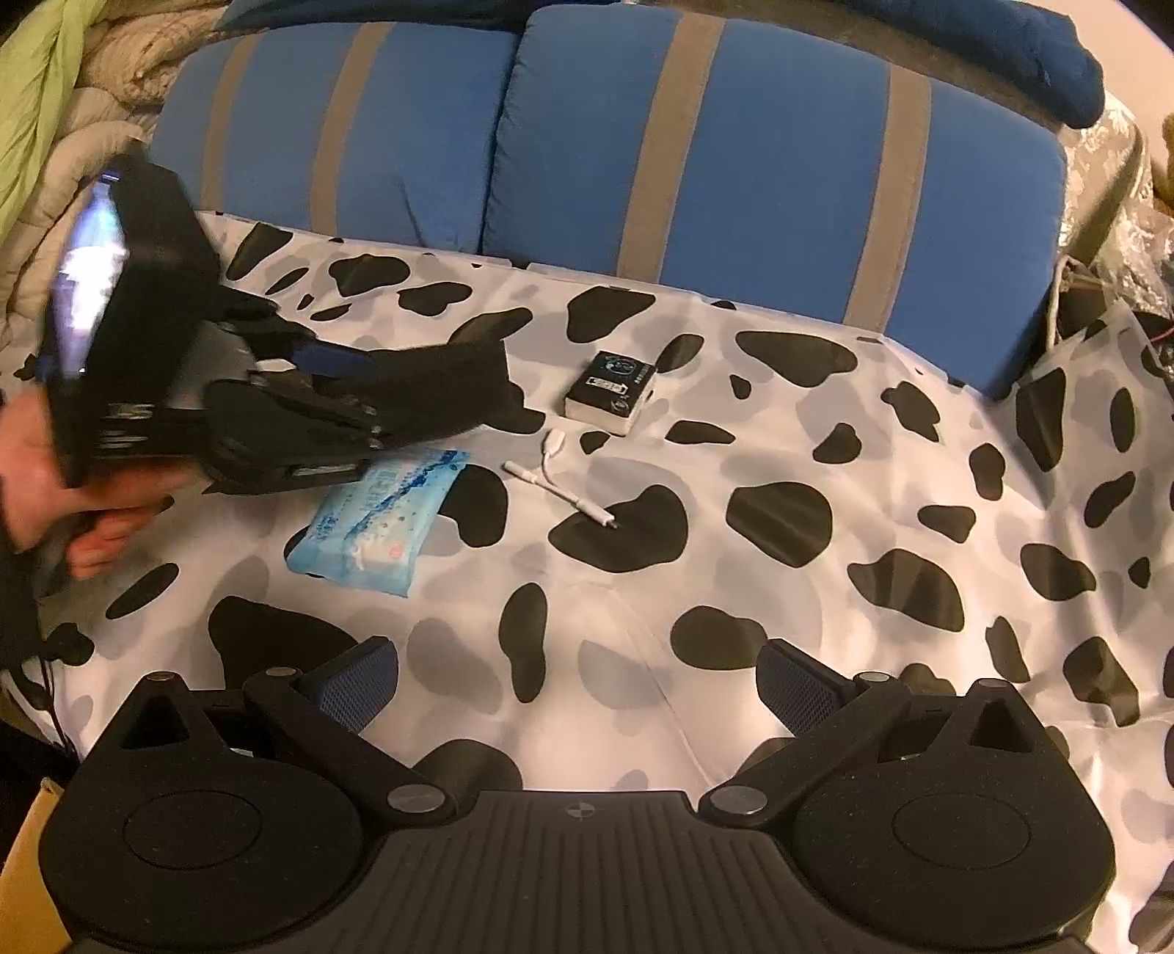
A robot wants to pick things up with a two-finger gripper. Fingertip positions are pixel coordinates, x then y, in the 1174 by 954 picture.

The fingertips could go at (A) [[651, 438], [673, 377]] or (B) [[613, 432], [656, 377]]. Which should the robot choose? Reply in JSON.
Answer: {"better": "B", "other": "misses"}

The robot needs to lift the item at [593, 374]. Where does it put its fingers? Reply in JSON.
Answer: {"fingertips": [[570, 378], [657, 419]]}

